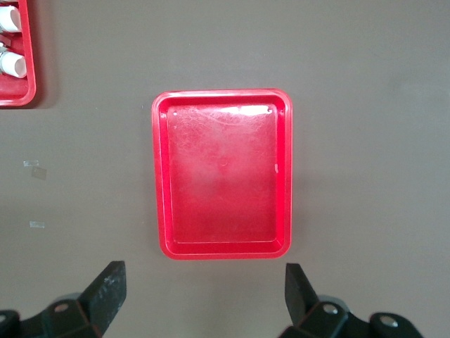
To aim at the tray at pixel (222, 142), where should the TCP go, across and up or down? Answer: Approximately 0.006 metres to the right and 0.070 metres up.
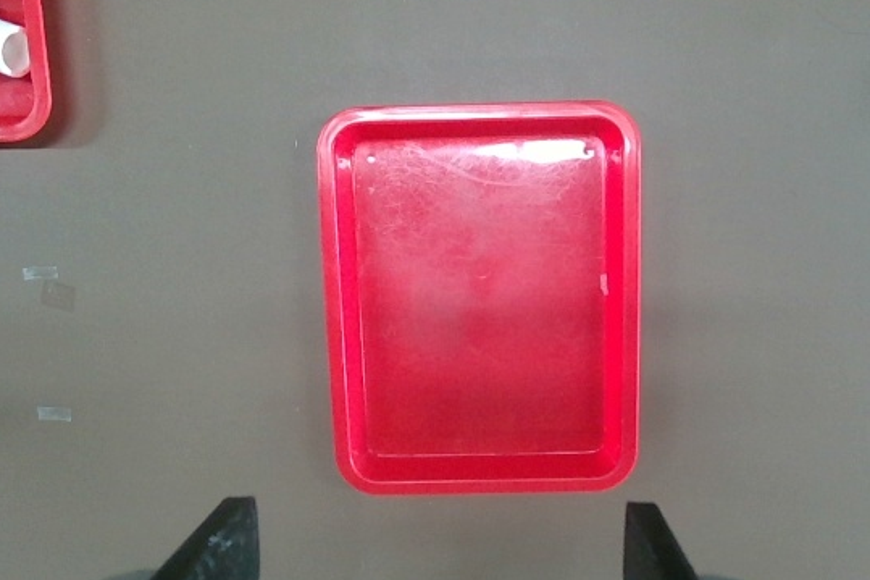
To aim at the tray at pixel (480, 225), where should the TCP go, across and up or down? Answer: Approximately 0.006 metres to the right and 0.070 metres up.
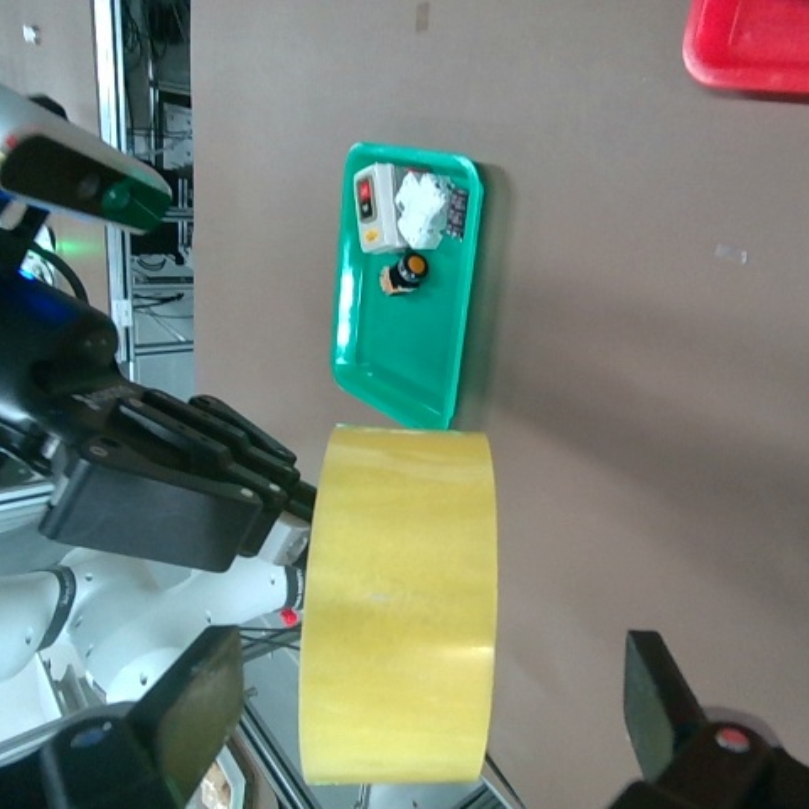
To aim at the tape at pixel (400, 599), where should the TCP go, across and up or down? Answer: Approximately 0.011 metres to the left and 0.008 metres up.
